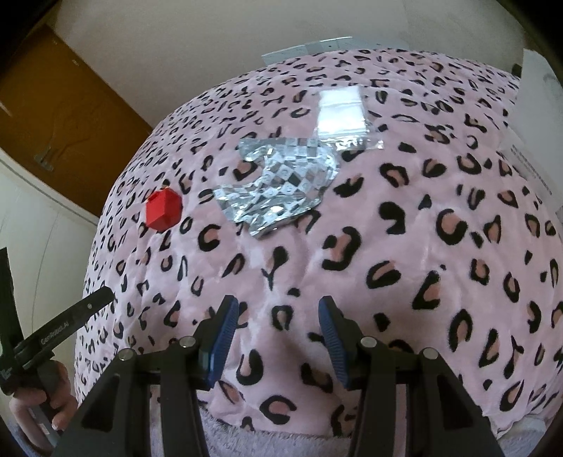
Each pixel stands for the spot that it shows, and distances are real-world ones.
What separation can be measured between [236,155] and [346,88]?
0.603 feet

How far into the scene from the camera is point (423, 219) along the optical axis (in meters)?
0.174

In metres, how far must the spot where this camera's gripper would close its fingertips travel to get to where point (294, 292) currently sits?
0.061

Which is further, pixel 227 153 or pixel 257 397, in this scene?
pixel 227 153

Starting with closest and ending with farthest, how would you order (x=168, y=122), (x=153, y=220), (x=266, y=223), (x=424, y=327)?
(x=424, y=327) → (x=266, y=223) → (x=153, y=220) → (x=168, y=122)

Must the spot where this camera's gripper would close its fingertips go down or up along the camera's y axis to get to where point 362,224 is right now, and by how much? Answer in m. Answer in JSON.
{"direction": "up", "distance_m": 0.054}

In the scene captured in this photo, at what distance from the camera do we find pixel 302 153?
217 millimetres

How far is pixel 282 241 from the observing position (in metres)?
0.216

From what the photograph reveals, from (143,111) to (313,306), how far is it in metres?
1.938

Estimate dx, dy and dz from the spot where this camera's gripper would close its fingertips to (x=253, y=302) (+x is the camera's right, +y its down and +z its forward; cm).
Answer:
(-2.5, 2.3, 8.3)

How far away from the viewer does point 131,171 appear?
0.469 m

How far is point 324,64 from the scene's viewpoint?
1.175ft

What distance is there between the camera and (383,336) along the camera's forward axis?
14.9 centimetres

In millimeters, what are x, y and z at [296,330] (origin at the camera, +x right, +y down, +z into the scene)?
(16, 75, 176)

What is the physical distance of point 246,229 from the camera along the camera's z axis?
24.2 cm

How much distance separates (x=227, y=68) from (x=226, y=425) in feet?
4.926

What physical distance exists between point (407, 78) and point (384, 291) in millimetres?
387

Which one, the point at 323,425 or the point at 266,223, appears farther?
the point at 266,223

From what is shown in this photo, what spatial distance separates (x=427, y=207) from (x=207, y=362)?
219mm

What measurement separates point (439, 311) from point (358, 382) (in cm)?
12.8

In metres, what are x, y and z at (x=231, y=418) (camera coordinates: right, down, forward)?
(-0.049, 0.190, 0.174)

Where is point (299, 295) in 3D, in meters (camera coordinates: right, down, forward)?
(0.020, 0.046, 0.185)

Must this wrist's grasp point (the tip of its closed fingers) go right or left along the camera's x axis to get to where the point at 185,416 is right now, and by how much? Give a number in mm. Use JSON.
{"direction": "left", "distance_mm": 26}

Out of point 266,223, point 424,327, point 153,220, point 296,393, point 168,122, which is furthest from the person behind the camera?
point 168,122

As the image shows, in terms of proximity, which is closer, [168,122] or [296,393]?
[296,393]

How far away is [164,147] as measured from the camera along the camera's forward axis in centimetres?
44.6

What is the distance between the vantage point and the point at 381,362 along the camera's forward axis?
2.39 inches
